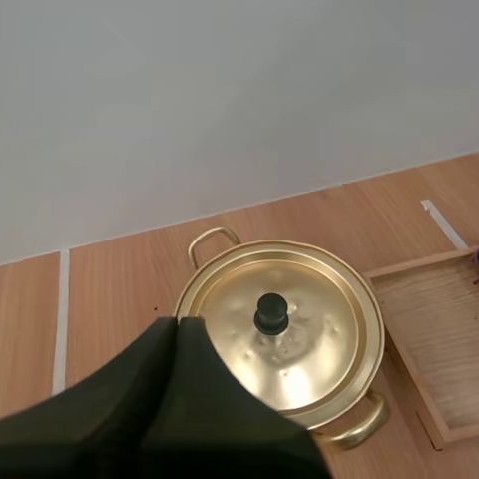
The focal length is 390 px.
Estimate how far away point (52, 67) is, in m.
0.32
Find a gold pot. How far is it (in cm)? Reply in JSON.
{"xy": [301, 346], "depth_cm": 30.0}
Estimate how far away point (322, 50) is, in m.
0.36
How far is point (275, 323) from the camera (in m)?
0.30
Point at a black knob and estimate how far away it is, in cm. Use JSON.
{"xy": [270, 319], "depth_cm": 29.2}
